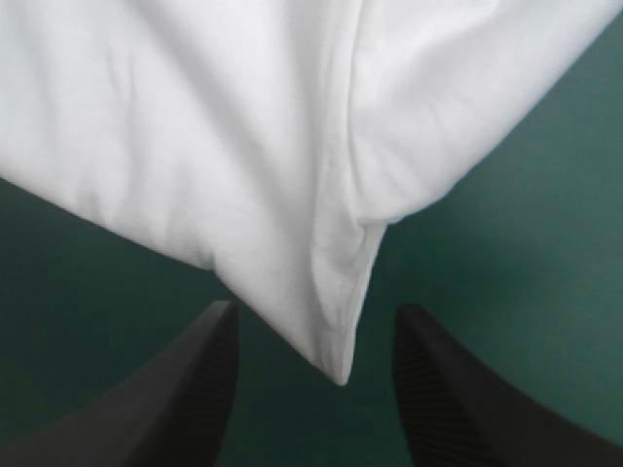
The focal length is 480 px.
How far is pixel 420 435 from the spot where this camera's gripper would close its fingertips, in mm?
34

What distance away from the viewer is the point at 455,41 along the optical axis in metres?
0.137

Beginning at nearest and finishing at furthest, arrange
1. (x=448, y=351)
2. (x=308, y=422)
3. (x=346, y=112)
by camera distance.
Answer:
1. (x=448, y=351)
2. (x=346, y=112)
3. (x=308, y=422)

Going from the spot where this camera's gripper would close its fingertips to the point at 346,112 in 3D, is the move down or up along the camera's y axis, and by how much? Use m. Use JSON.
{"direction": "up", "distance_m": 0.062}

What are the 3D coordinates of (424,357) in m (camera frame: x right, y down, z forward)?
(0.022, 0.029, 0.095)

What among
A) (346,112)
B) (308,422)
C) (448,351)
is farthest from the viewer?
(308,422)

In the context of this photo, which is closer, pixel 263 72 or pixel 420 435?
pixel 420 435

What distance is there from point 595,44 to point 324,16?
8.1 cm

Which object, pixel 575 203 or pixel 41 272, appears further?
pixel 41 272

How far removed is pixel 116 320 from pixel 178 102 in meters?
0.090

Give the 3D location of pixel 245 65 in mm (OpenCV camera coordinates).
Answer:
(-22, -49, 162)

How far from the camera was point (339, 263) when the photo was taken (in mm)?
149

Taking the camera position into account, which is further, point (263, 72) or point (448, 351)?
point (263, 72)

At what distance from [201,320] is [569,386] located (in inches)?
5.01

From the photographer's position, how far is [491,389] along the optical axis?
0.081 m

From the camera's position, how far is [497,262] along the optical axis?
0.159m

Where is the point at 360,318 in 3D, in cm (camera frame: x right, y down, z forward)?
(1.8, 3.8, 17.1)

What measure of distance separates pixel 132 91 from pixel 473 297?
0.138 m

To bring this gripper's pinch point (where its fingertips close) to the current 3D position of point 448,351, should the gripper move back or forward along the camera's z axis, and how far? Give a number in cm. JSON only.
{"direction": "back", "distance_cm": 2.8}

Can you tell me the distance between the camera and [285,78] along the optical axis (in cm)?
16.2

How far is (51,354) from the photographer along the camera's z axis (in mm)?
199

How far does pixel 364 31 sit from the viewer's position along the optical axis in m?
0.144

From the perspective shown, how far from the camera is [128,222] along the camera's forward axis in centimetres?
17.8

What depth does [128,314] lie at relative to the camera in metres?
0.190

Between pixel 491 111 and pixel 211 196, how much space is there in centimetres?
9.6

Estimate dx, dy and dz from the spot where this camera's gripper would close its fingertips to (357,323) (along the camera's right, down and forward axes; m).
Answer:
(0.016, 0.008, 0.049)

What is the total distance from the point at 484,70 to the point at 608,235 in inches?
2.62
